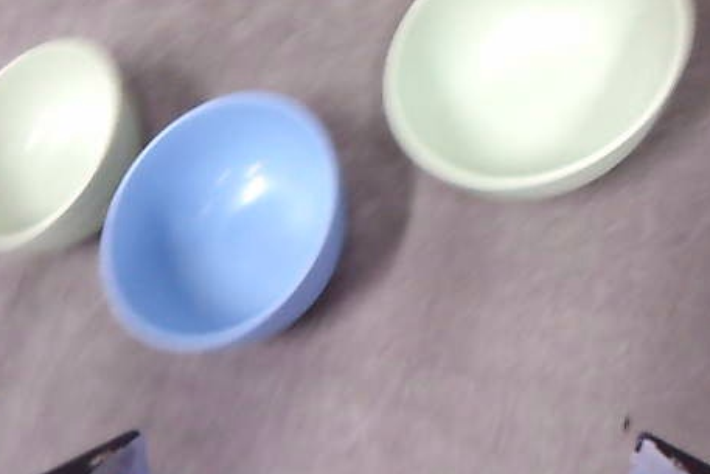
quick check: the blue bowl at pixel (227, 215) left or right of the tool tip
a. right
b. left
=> b
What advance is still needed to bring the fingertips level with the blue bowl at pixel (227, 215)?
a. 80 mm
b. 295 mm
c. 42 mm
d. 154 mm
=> b
